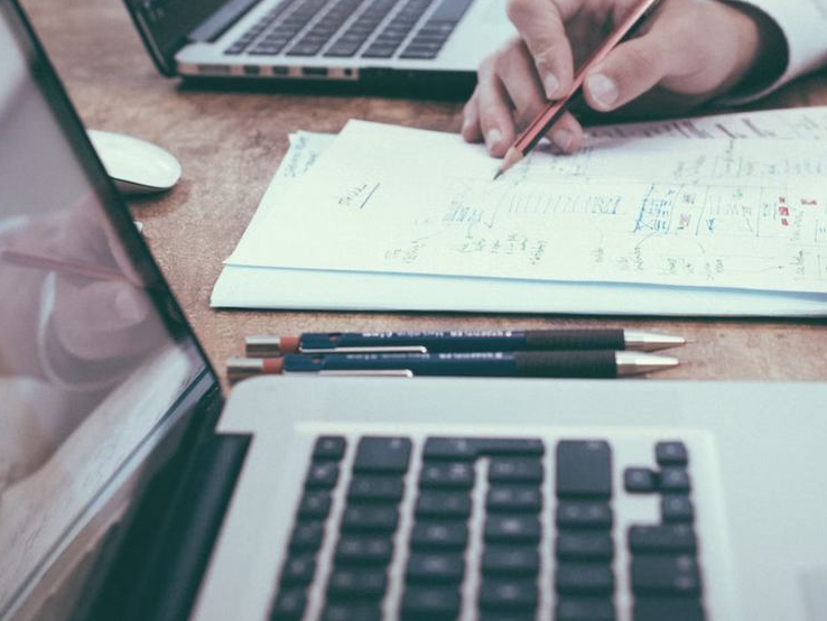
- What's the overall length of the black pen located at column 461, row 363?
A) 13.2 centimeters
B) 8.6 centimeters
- A
